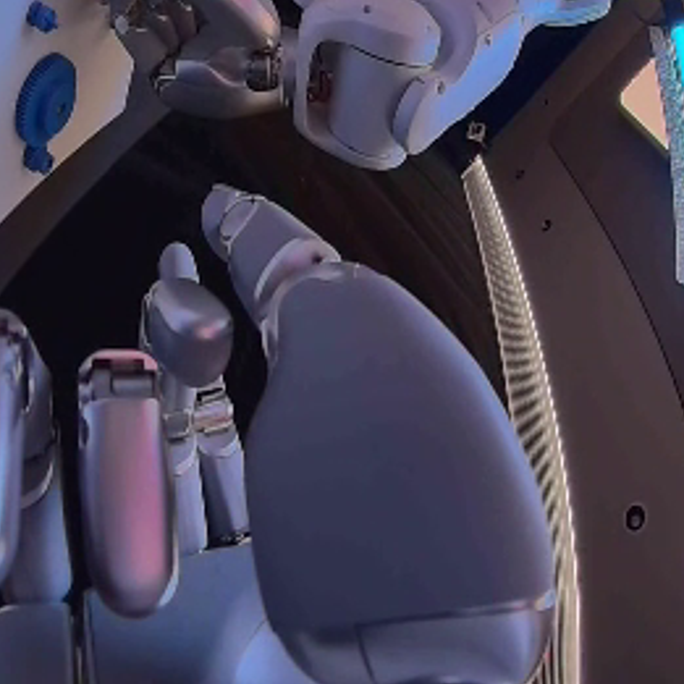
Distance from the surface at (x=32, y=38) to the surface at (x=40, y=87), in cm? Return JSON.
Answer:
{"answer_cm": 3}
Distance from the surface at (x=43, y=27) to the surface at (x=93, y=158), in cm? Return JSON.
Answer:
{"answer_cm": 25}
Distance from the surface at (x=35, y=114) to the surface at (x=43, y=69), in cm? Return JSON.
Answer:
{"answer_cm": 3}
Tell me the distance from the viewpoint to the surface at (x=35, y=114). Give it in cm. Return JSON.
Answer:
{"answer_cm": 17}
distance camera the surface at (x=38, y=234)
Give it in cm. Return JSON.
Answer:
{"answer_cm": 29}
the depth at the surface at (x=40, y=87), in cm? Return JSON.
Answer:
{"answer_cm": 16}
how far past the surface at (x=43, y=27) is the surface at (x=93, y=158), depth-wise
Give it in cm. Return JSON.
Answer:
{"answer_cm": 22}
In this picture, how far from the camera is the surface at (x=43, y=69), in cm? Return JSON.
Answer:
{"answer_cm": 16}
